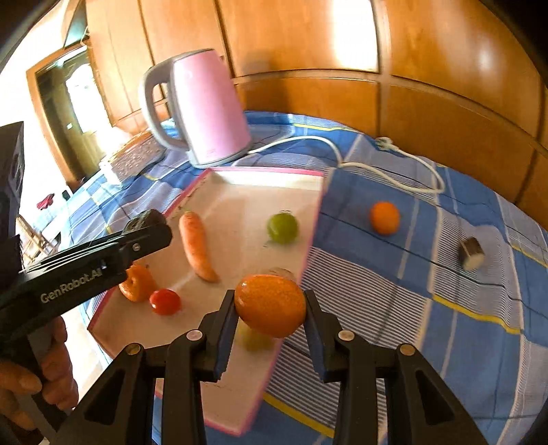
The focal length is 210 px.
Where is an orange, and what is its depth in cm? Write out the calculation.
Position in the image: (269, 303)
Edge pixels: (234, 303), (306, 308)
Apparent size = sqrt((306 - 234)**2 + (308 - 303)**2) = 72 px
Physical size ~ 3.6 cm
Depth = focal length * physical size / apparent size = 210 * 3.6 / 72 = 10.5 cm
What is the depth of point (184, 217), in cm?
23.6
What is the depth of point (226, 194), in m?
0.31
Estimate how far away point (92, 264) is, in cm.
6.6
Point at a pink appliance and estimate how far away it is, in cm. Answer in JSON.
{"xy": [202, 99], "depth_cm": 29.6}
